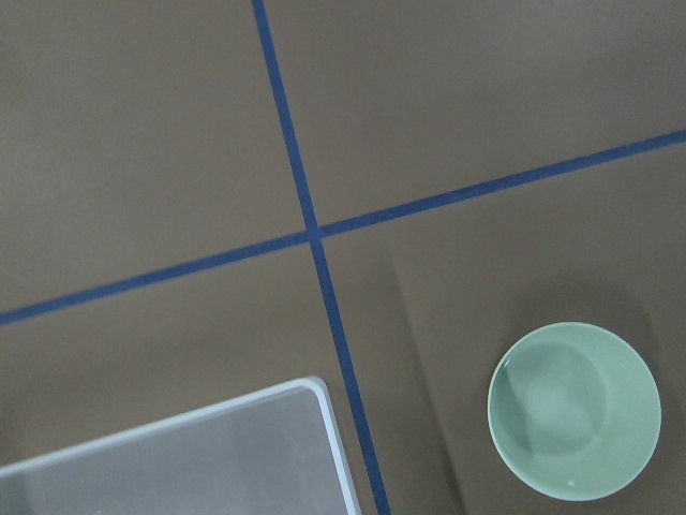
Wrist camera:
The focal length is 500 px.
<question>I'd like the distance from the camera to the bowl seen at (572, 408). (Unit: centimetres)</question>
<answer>38.2 centimetres</answer>
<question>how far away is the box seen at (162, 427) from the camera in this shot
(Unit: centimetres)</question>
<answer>39.1 centimetres</answer>
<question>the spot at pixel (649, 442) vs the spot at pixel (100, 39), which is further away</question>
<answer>the spot at pixel (100, 39)</answer>
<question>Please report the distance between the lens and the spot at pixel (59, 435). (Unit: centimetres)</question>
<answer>39.8 centimetres</answer>
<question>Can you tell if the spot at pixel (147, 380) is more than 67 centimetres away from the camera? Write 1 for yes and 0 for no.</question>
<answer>0</answer>
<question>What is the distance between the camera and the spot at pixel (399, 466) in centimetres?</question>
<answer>38.4 centimetres</answer>
